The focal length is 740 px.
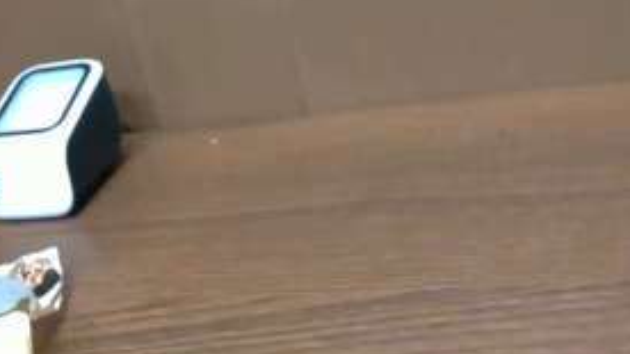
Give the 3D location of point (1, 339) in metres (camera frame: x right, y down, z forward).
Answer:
(-0.155, 0.079, 0.367)

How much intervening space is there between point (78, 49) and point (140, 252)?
0.26 metres

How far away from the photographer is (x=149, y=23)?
651 mm

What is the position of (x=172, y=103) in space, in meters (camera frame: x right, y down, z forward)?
(-0.133, -0.069, 0.687)

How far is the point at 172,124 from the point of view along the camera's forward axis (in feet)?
2.29

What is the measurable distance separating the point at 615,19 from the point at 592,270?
10.08 inches

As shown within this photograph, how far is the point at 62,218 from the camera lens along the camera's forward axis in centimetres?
57.8

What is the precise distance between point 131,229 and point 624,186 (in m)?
0.34

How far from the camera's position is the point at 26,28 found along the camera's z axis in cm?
68.1

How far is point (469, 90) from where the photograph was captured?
62.0 centimetres

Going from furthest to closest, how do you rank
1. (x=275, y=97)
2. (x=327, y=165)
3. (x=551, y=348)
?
(x=275, y=97) > (x=327, y=165) > (x=551, y=348)

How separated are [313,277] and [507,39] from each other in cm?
27.5

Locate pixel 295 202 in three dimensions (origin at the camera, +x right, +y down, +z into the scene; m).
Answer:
(-0.014, 0.017, 0.525)

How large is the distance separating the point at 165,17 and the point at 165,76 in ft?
0.19

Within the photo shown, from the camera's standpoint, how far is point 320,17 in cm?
61.5

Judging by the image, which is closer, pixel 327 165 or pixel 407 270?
pixel 407 270

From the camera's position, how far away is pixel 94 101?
0.60 metres

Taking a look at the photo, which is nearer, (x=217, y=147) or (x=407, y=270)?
(x=407, y=270)

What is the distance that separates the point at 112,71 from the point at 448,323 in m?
0.43

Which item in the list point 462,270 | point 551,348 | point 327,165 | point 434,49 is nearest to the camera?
point 551,348

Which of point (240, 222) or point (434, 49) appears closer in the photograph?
point (240, 222)

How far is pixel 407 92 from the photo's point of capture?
0.63 m

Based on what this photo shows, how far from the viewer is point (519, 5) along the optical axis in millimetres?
577
